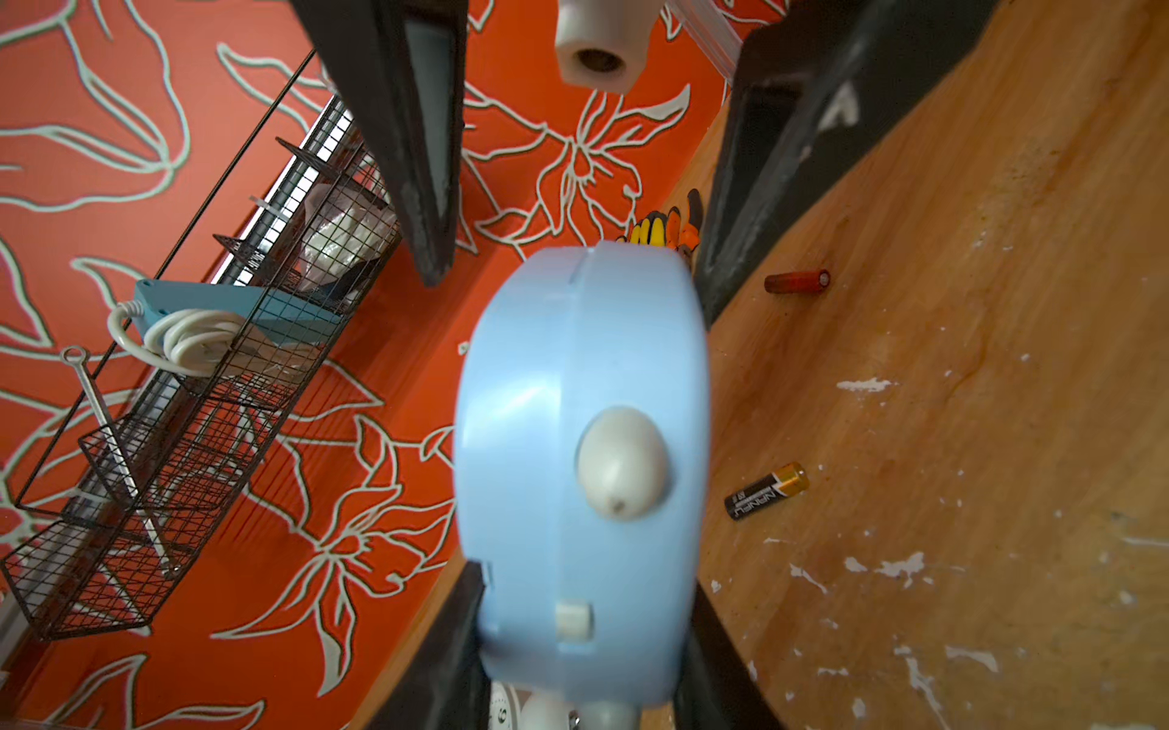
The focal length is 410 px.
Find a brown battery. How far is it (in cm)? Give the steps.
Position in the image: (801, 282)
Edges: (764, 286), (830, 280)
Span in pixels = √((830 - 764)² + (286 - 280)²) = 66 px
Real span ≈ 4.6 cm
Distance from the camera = focal length · real span / span in pixels = 410 · 4.6 / 66 = 28.6 cm
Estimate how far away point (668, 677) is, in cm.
6.8
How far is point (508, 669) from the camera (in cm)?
7.2
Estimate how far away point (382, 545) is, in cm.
57.2
